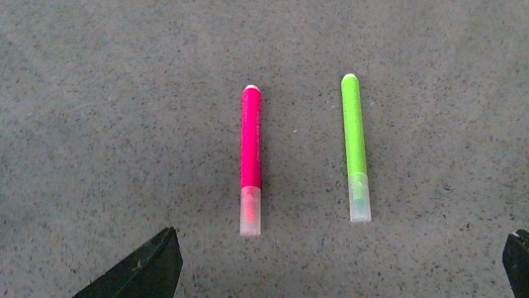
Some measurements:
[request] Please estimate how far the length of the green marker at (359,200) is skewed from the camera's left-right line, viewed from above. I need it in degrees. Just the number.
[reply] 87
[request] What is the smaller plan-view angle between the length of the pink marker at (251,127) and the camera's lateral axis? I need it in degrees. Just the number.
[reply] 90
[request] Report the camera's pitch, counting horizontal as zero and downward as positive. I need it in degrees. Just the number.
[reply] 60
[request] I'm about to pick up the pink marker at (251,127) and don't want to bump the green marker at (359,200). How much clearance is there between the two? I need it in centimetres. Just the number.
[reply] 6.5
